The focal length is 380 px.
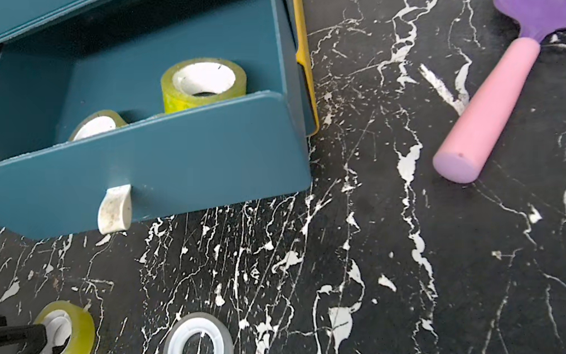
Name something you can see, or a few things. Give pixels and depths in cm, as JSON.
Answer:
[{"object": "bottom drawer", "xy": [169, 159], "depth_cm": 15.4}, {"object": "purple rake", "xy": [556, 11], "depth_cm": 28.9}]

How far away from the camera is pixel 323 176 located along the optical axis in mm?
281

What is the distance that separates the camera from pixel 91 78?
0.266 m

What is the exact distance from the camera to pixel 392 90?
30.4 cm

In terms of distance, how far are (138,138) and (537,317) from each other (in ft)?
0.704

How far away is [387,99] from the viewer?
300 millimetres

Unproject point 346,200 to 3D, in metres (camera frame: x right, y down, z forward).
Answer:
(0.041, 0.016, 0.268)

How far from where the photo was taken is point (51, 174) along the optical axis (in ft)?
0.509

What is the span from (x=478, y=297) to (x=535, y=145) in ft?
0.325

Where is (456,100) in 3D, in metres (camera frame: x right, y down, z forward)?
(0.118, -0.049, 0.286)

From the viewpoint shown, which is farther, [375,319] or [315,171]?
[315,171]

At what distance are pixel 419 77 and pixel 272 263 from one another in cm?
17.0

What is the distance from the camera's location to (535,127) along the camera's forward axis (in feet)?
0.868

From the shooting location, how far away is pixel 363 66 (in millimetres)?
323

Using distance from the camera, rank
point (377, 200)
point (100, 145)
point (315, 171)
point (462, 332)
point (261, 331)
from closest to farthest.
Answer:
point (100, 145) → point (462, 332) → point (261, 331) → point (377, 200) → point (315, 171)

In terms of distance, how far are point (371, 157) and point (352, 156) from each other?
1.3 cm

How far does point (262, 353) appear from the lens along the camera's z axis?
9.10 inches

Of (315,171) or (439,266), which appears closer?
(439,266)
